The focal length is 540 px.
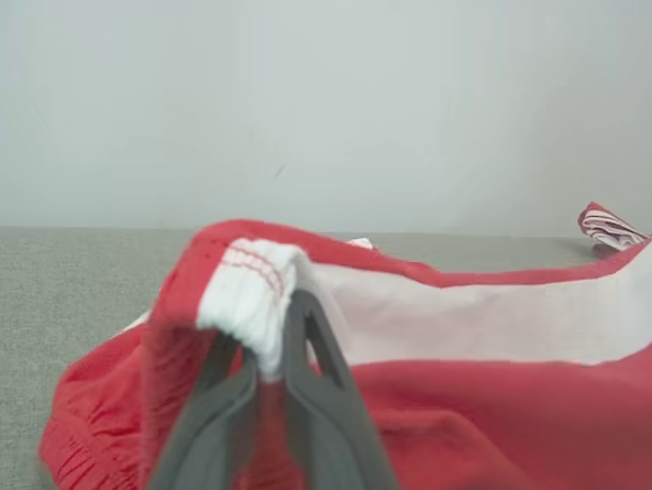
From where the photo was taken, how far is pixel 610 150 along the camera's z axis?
0.823 m

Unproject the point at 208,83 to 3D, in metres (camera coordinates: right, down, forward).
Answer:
(-0.119, -0.164, 0.552)

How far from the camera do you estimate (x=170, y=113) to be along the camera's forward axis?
0.549m

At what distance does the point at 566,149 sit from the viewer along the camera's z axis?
31.09 inches

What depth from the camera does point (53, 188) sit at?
0.531 metres

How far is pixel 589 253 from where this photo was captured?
0.598 m

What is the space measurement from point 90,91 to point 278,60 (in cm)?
19.2

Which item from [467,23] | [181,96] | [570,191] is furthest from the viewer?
[570,191]

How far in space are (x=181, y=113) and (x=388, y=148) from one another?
253 mm

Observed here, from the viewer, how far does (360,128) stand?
645 millimetres

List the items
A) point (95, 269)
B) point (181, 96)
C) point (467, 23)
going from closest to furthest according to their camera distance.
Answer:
point (95, 269), point (181, 96), point (467, 23)

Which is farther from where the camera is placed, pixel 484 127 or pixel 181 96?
pixel 484 127

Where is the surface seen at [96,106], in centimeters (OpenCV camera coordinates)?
(-22.3, -13.6, 51.5)

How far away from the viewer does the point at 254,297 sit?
9.1 cm

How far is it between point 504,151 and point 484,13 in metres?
0.179

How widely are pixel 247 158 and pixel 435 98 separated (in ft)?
0.777

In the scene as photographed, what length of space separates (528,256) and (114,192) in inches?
16.75

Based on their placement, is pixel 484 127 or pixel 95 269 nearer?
pixel 95 269

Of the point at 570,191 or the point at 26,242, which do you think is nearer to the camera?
the point at 26,242

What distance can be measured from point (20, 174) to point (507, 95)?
1.879 ft

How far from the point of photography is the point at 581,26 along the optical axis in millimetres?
708

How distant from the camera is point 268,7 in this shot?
0.545 meters

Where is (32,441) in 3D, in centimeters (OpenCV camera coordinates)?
(-12.0, 8.0, 20.1)
